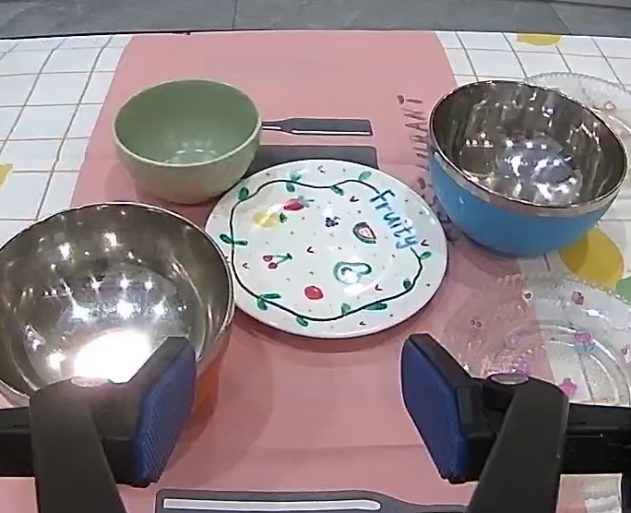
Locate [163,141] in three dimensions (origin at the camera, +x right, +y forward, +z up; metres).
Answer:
(-0.105, 0.463, 0.078)

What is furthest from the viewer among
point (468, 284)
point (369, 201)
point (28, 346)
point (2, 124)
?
point (2, 124)

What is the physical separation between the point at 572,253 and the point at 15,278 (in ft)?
1.119

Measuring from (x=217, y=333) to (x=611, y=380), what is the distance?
22.6 centimetres

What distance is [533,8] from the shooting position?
1.563m

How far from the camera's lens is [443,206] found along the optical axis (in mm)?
418

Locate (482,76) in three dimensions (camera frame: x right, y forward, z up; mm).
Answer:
(148, 581, 157)

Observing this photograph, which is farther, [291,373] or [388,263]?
[388,263]

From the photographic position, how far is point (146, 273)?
350 millimetres

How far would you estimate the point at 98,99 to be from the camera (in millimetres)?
535

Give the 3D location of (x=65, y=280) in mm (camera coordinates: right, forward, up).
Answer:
(-127, 338, -14)

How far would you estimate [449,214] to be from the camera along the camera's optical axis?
41.7 cm

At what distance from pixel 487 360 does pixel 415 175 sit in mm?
161

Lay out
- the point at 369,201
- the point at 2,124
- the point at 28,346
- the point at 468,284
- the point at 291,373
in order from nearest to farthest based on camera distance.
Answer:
the point at 28,346
the point at 291,373
the point at 468,284
the point at 369,201
the point at 2,124

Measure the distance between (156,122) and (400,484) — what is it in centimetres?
28.7

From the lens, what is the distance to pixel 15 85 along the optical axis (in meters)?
0.547

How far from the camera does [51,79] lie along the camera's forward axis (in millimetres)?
556

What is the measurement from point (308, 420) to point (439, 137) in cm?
19.1

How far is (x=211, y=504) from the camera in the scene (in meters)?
0.313

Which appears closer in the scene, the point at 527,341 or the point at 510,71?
the point at 527,341

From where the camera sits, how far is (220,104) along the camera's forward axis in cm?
46.4

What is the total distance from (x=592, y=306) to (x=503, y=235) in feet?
0.248

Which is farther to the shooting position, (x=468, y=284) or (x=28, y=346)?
(x=468, y=284)
